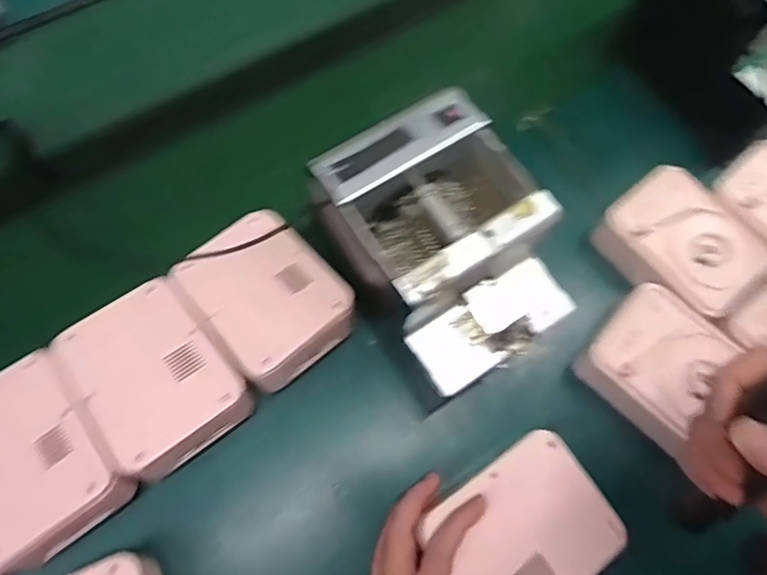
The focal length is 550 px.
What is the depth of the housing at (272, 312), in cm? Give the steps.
Edges: (215, 235), (318, 360)
Physical size ≈ 13.2 cm
Size in pixels = √((318 − 215)² + (360 − 235)²) = 162 px
Distance = focal length × physical size ÷ size in pixels = 550 × 13.2 ÷ 162 = 44.8 cm
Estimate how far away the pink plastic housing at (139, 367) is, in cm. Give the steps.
Edges: (96, 311), (198, 453)
Physical size ≈ 13.5 cm
Size in pixels = √((198 − 96)² + (453 − 311)²) = 175 px
Distance = focal length × physical size ÷ size in pixels = 550 × 13.5 ÷ 175 = 42.4 cm
